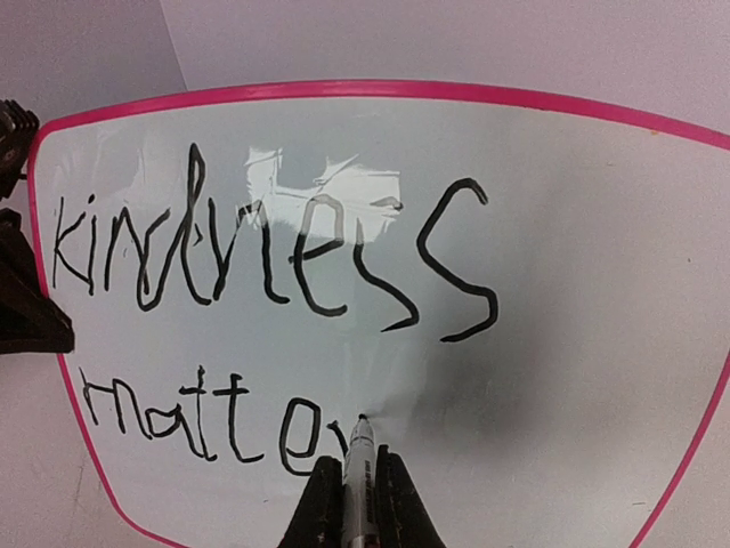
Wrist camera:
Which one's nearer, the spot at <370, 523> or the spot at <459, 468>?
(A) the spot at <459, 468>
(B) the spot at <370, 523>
B
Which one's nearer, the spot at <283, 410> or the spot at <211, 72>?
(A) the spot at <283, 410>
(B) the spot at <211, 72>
A
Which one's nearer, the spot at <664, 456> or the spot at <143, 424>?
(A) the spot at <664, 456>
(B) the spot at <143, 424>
A
